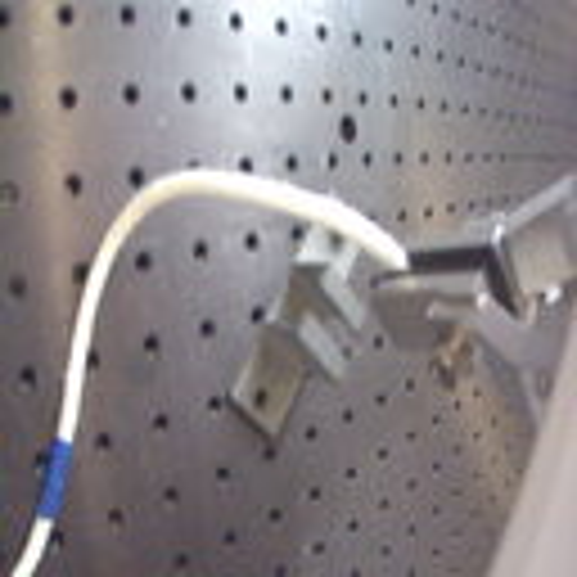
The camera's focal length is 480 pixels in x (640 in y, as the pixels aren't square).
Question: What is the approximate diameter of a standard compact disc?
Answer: Approximately 12 centimetres.

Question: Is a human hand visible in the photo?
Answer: No, none is visible.

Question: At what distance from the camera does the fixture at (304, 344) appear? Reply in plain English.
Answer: The depth at the fixture at (304, 344) is 7.6 inches.

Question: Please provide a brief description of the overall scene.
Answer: A white rope or cable with a blue band curves across a metal surface perforated with a grid of holes. Its far end meets a grey metallic clamp or gripper on the right. A separate grey fixture rests on the surface beneath the curve.

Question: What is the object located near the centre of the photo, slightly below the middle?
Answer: It is a grey, angular, bracket-like piece with upright slotted walls.

